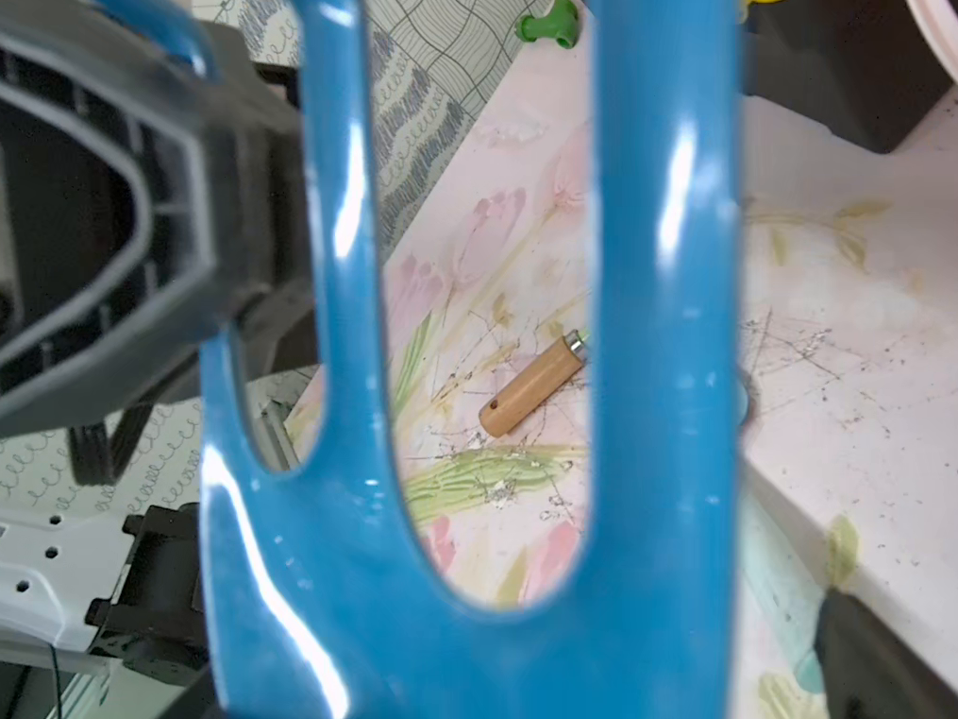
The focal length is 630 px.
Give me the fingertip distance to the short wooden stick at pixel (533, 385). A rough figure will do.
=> roughly 32cm
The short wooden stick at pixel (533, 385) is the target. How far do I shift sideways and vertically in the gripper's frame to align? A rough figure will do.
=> 2cm left / 16cm down
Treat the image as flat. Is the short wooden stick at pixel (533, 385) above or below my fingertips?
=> above
